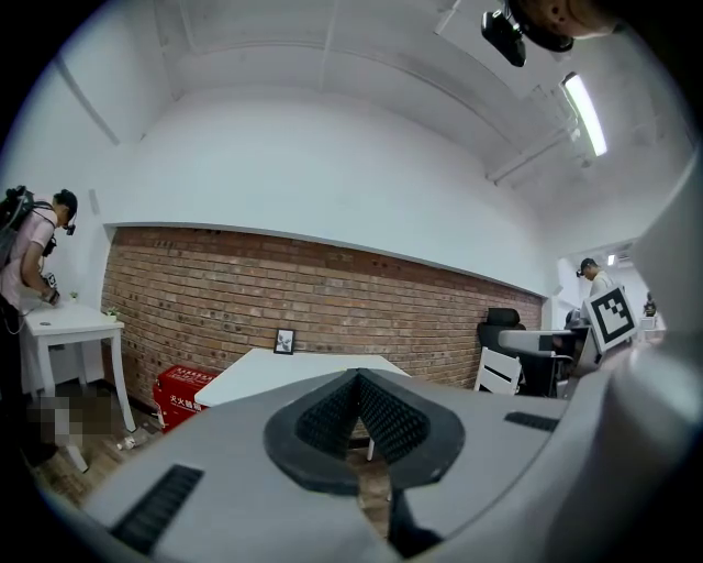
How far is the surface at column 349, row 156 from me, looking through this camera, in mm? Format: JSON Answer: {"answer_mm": 1040}
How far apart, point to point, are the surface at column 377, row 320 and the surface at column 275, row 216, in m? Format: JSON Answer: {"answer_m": 0.905}
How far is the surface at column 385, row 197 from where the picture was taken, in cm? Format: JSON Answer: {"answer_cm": 106.1}
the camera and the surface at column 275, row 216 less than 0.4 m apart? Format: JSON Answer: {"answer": false}
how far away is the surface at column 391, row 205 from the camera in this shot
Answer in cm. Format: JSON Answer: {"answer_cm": 106.6}
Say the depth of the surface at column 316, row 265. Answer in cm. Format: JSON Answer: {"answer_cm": 102.6}
